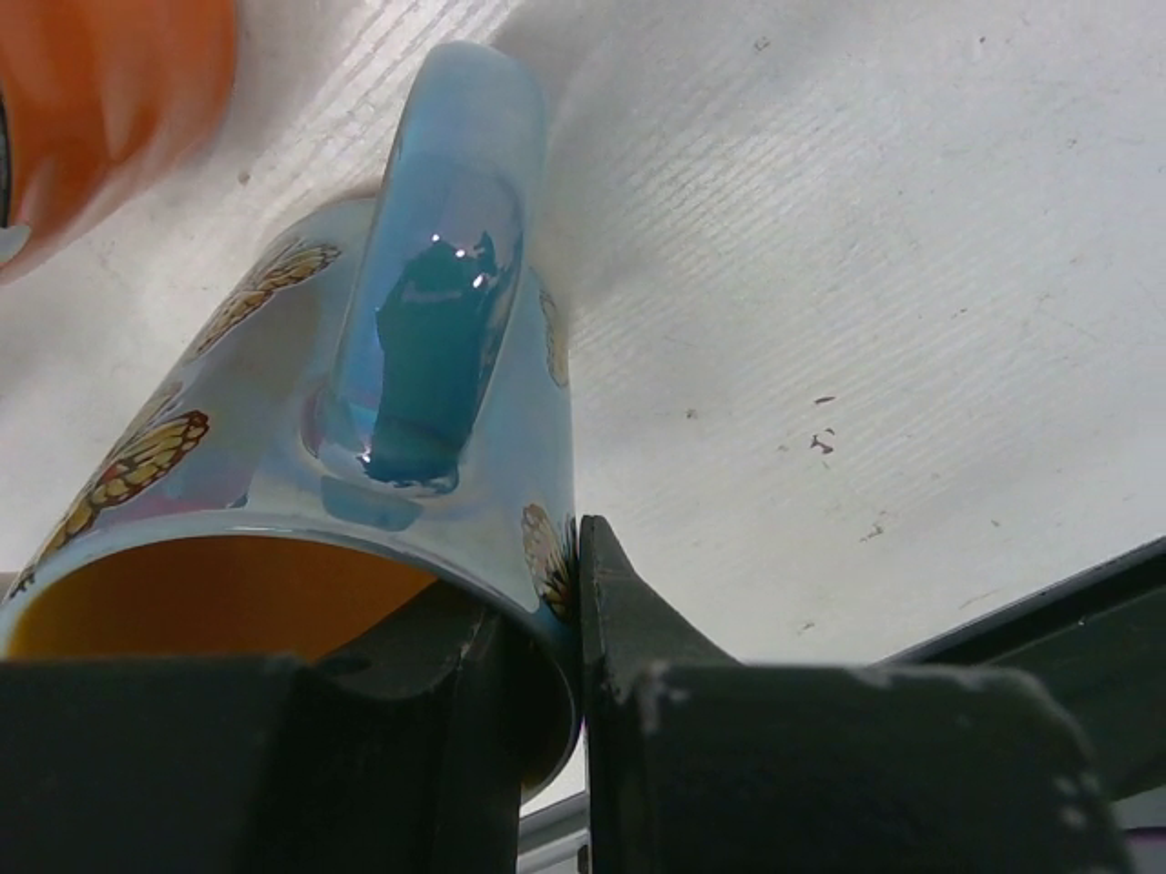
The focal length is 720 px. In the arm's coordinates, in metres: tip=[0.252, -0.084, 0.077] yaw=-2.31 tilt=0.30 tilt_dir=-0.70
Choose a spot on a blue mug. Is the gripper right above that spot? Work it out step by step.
Blue mug: pixel (354, 445)
Going straight down, the gripper lands at: (555, 527)
Error right in the picture ~ -0.022 m
Error up in the picture ~ 0.048 m
Picture right, in the arm's axes = (cos(yaw), sin(yaw)) = (cos(-2.31), sin(-2.31)) = (-0.674, -0.739)
Picture up, in the arm's axes = (-sin(yaw), cos(yaw)) = (0.739, -0.674)
Move = error right * picture right + error up * picture up = -0.022 * (-0.674, -0.739) + 0.048 * (0.739, -0.674) = (0.050, -0.016) m
Target = tip + move = (0.252, -0.084) + (0.050, -0.016) = (0.302, -0.100) m
Length of the move = sqrt(0.050**2 + (-0.016)**2) = 0.052 m
Lined up (within 0.02 m)? 0.052 >= 0.02, so no
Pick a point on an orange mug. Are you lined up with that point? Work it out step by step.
Orange mug: pixel (115, 86)
Going straight down, the gripper lands at: (555, 527)
Error right in the picture ~ -0.068 m
Error up in the picture ~ 0.082 m
Picture right, in the arm's axes = (cos(yaw), sin(yaw)) = (cos(-2.31), sin(-2.31)) = (-0.674, -0.739)
Picture up, in the arm's axes = (-sin(yaw), cos(yaw)) = (0.739, -0.674)
Move = error right * picture right + error up * picture up = -0.068 * (-0.674, -0.739) + 0.082 * (0.739, -0.674) = (0.106, -0.005) m
Target = tip + move = (0.252, -0.084) + (0.106, -0.005) = (0.358, -0.089) m
Length of the move = sqrt(0.106**2 + (-0.005)**2) = 0.106 m
Lined up (within 0.02 m)? 0.106 >= 0.02, so no
